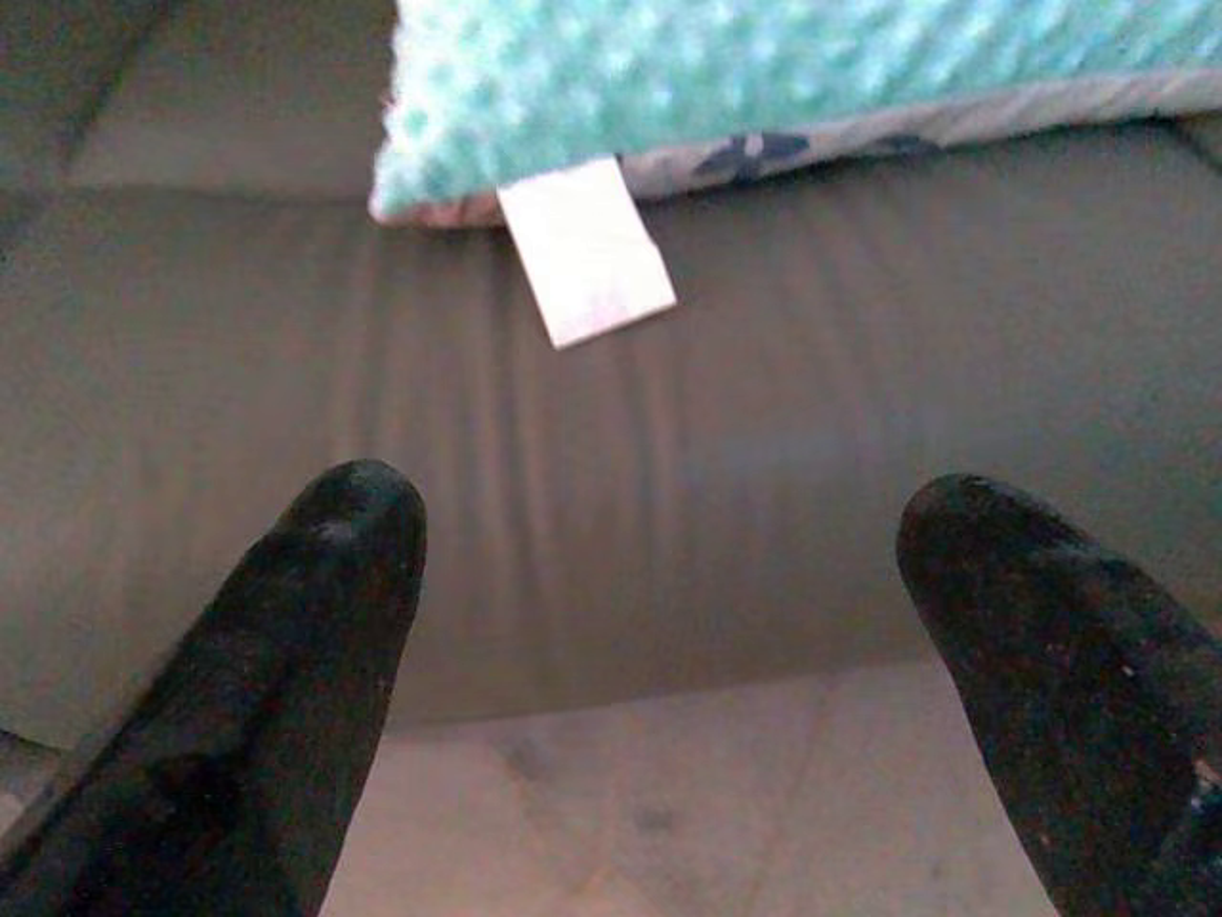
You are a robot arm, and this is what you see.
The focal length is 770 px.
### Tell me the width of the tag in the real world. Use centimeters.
4.6

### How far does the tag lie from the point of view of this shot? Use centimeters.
28.1

